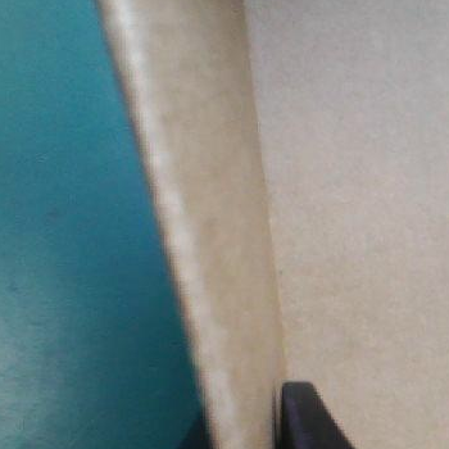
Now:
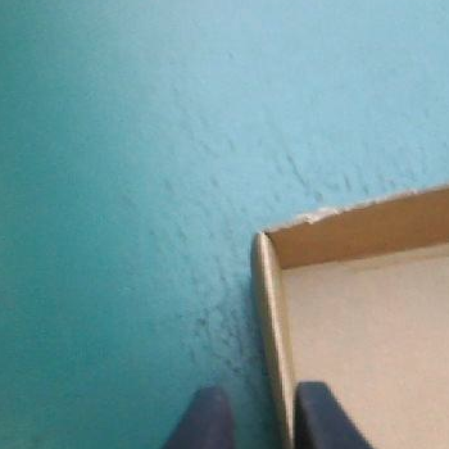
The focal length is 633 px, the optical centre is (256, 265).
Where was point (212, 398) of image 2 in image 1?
on the gripper
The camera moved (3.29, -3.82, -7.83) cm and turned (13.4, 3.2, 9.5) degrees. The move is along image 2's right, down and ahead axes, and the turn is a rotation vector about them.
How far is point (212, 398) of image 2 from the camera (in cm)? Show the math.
Match in image 1: it moves with the camera, so can't triangulate
Depth by eye ~ 11.0 cm
